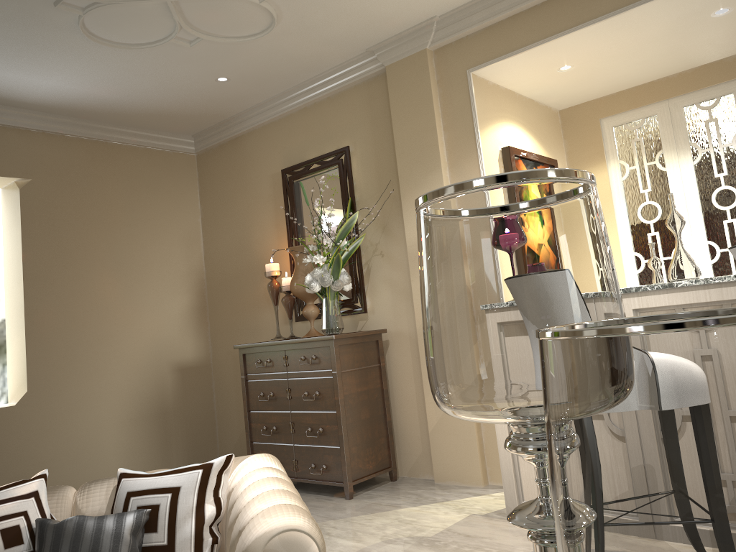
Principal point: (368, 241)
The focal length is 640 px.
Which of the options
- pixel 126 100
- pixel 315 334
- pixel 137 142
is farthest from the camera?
pixel 137 142

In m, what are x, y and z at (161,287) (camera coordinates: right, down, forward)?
(-1.44, 0.32, 4.44)

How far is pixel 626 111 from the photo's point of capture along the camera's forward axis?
12.5ft

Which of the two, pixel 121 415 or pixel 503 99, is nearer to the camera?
pixel 503 99

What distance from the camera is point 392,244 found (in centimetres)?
357

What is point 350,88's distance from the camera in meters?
3.82

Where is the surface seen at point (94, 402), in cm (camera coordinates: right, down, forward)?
(-170, 100, 395)

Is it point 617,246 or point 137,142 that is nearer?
point 617,246

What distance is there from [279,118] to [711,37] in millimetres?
2542

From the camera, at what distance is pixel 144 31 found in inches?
122

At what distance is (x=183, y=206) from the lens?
4684 millimetres

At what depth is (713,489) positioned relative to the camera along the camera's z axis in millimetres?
456

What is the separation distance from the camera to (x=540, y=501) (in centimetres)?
79

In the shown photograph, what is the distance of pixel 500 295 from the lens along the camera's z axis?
716 mm

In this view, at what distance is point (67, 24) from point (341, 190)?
165cm

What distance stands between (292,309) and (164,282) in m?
1.18

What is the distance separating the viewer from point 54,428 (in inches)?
148

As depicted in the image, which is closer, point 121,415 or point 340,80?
point 340,80

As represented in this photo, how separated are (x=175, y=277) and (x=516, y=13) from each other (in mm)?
2883

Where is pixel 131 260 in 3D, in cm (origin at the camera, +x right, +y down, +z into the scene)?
(-160, 13, 430)

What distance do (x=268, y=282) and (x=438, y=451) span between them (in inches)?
64.4

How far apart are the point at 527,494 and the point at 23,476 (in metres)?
2.79

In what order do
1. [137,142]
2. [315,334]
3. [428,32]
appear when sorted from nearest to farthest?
[428,32] < [315,334] < [137,142]
